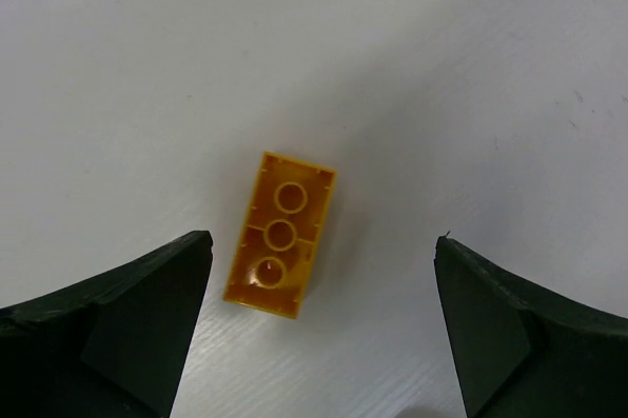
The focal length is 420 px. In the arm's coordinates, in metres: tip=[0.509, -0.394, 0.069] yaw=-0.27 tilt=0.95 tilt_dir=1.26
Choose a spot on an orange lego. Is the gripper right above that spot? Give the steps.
Orange lego: at (279, 247)
Going straight down, the gripper lands at: (320, 242)
Gap right in the picture ≈ -0.017 m
Gap up in the picture ≈ -0.003 m
Picture right, in the arm's axes = (cos(yaw), sin(yaw)) = (cos(-0.27), sin(-0.27)) = (0.964, -0.267)
Picture up, in the arm's axes = (-sin(yaw), cos(yaw)) = (0.267, 0.964)
Move = gap right × picture right + gap up × picture up = -0.017 × (0.964, -0.267) + (-0.003) × (0.267, 0.964) = (-0.017, 0.002) m
Goal = tip + move = (0.509, -0.394) + (-0.017, 0.002) = (0.492, -0.392) m
Distance to move = √((-0.017)² + 0.002²) = 0.017 m
Lined up (within 0.02 m)? 0.017 < 0.02, so yes
